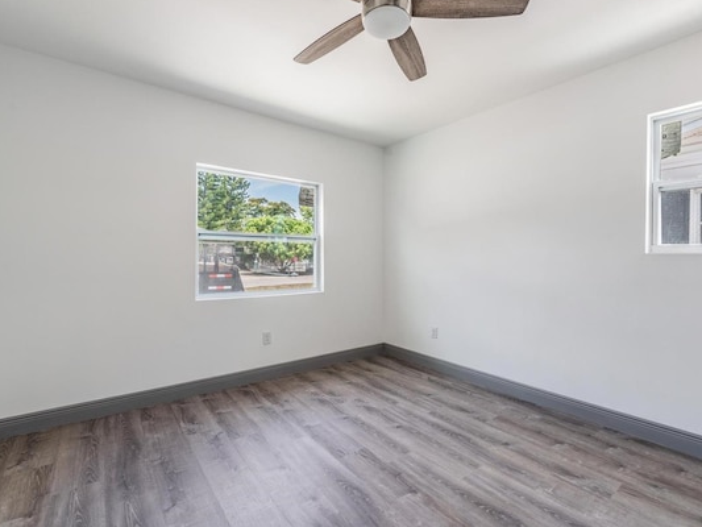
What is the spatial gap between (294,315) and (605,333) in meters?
2.85

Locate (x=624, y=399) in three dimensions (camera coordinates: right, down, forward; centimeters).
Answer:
(199, 99, 249)

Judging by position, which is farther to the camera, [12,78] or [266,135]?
[266,135]

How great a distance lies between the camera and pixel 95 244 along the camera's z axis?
2.83m

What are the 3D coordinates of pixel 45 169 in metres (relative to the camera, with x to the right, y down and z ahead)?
(-2.20, -0.68, 2.65)

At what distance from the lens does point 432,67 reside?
8.68 feet

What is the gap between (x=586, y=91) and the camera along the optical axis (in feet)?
8.80

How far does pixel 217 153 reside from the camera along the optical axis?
3.38 metres

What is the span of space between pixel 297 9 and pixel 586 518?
310cm

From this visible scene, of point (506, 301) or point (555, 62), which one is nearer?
point (555, 62)

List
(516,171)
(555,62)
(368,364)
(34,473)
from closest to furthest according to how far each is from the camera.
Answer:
1. (34,473)
2. (555,62)
3. (516,171)
4. (368,364)

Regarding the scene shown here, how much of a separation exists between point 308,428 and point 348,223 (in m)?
2.41

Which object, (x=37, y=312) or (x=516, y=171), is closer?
(x=37, y=312)

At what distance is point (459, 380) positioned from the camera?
11.9ft

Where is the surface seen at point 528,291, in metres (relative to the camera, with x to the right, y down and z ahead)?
(1.59, 0.25, 3.08)

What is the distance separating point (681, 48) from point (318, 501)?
355 centimetres

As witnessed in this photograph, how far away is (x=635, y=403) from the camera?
2439 mm

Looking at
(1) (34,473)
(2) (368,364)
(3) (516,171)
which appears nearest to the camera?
(1) (34,473)

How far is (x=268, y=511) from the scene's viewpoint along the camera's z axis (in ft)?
5.83

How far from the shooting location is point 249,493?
1918 mm

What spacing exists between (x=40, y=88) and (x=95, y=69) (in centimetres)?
40

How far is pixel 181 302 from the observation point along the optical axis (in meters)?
3.20

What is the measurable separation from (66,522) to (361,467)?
146 centimetres
